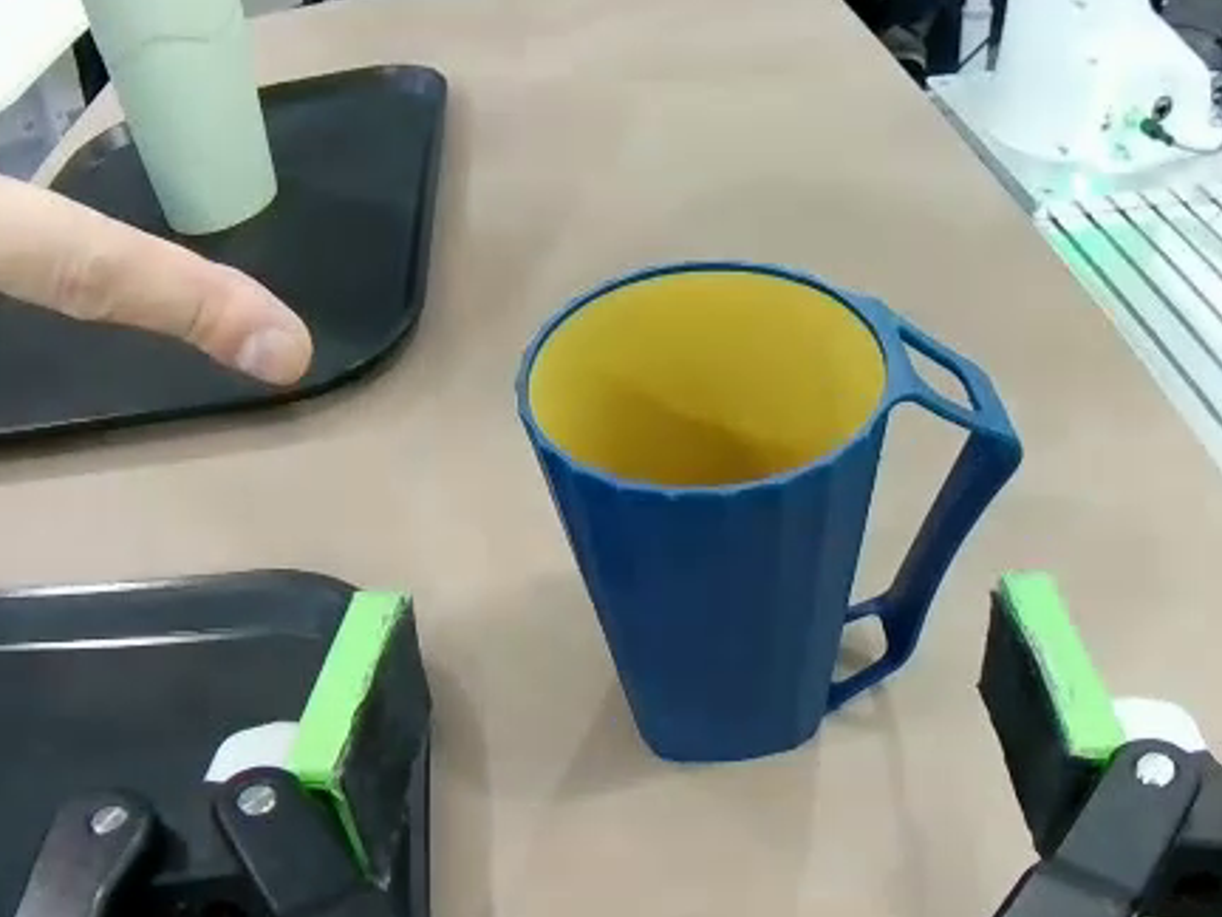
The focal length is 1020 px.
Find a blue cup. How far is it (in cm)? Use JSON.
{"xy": [702, 406], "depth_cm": 25.8}
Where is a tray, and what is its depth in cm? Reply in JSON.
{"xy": [340, 244], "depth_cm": 47.8}
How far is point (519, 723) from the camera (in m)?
0.27
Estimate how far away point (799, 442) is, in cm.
25.6
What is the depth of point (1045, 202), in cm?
74.4
